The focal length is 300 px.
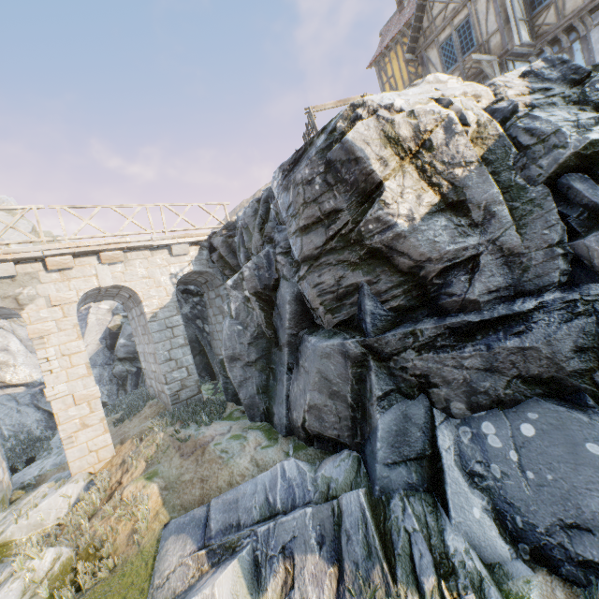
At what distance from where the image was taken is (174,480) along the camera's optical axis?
721 centimetres

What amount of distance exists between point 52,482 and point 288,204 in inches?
426

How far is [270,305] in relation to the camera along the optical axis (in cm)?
844

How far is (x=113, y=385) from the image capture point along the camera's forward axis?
64.5 ft

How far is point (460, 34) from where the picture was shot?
13.1 metres

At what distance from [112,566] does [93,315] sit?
2156cm

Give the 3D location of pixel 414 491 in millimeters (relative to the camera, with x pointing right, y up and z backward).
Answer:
(1932, -3241, -5047)

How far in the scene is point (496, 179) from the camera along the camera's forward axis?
5.14 meters

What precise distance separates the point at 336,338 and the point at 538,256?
3.76 metres

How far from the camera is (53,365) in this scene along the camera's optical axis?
8.73 metres

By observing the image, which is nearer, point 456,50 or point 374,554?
point 374,554

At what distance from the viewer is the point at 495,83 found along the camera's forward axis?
6051 millimetres

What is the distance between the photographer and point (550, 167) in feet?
15.4

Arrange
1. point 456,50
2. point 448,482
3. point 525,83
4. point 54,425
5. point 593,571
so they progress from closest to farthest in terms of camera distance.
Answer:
point 593,571 → point 448,482 → point 525,83 → point 456,50 → point 54,425

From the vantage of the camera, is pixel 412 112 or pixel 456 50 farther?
pixel 456 50

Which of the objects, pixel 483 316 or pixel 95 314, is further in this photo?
pixel 95 314

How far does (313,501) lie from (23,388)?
2209 cm

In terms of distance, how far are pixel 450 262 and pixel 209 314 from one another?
11.2 meters

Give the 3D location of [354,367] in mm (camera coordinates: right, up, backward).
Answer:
(1118, -1386, -6117)

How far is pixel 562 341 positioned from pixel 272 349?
6121 millimetres

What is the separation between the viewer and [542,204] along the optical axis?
4828mm

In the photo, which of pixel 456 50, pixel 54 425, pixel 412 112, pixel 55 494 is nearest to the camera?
pixel 412 112

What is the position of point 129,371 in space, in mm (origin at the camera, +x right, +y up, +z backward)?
(-11459, -4830, -20203)
